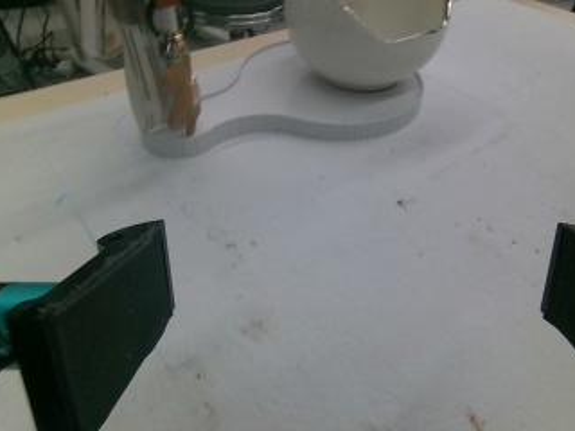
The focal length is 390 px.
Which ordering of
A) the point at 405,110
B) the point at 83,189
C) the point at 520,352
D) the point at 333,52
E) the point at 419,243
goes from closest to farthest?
the point at 520,352 < the point at 419,243 < the point at 83,189 < the point at 333,52 < the point at 405,110

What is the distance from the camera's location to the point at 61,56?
1709 mm

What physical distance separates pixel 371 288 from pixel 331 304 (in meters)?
0.024

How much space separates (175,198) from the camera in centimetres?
25.9

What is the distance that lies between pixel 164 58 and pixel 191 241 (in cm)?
11.2

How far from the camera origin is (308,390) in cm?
17.3

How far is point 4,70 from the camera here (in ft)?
4.410

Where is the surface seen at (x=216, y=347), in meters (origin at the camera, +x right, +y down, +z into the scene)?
(-0.033, 0.062, 0.188)

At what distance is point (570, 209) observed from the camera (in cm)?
25.3

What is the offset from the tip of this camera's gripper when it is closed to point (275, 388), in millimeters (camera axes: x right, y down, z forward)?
(-24, 69, 61)

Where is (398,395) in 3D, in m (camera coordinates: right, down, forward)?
(0.049, 0.081, 0.170)

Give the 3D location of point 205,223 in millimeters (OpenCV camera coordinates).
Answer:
(-49, 5, 244)

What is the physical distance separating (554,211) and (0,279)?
33.6 centimetres

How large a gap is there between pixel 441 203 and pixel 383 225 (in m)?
0.048

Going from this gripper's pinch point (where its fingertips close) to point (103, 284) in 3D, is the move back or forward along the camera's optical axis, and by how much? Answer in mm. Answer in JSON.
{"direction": "back", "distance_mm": 44}

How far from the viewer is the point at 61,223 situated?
9.59 inches

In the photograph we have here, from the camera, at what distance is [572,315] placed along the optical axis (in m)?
0.082

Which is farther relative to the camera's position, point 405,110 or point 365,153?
point 405,110

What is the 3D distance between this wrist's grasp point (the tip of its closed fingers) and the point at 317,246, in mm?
119

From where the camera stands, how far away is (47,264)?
0.222 metres

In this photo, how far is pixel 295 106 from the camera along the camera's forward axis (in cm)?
31.5

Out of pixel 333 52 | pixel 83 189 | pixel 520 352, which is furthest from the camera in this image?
pixel 333 52

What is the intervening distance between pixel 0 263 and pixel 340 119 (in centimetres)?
23.5

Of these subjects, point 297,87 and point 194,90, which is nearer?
point 194,90

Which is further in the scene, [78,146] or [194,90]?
[78,146]

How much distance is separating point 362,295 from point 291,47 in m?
0.292

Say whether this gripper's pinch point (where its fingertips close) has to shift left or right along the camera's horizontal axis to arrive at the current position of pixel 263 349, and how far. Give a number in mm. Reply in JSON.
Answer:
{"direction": "left", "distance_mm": 30}
